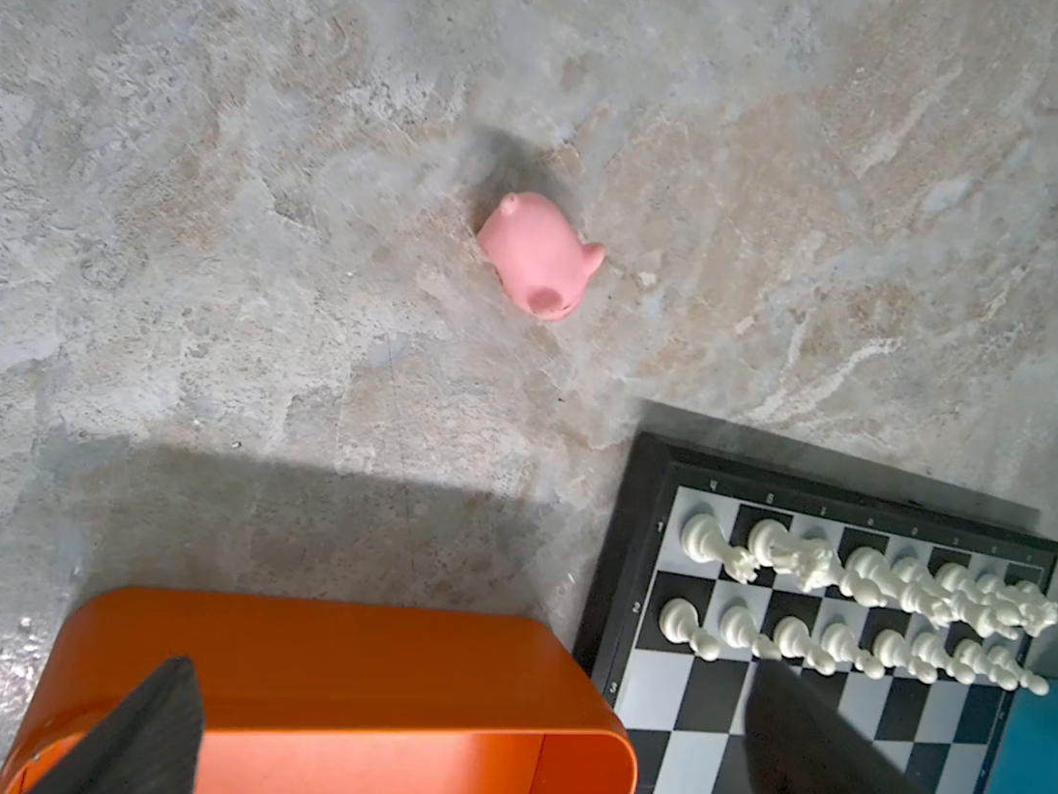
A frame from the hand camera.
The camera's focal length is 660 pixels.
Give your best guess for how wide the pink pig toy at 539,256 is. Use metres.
Looks like 0.040 metres.
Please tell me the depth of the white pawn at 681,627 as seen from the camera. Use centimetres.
It's about 26.0 centimetres away.
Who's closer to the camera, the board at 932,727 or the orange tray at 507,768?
That's the orange tray.
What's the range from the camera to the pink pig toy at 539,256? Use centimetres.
Estimated at 21.7 centimetres.
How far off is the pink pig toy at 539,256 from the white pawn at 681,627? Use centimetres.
Close to 15.3 centimetres.
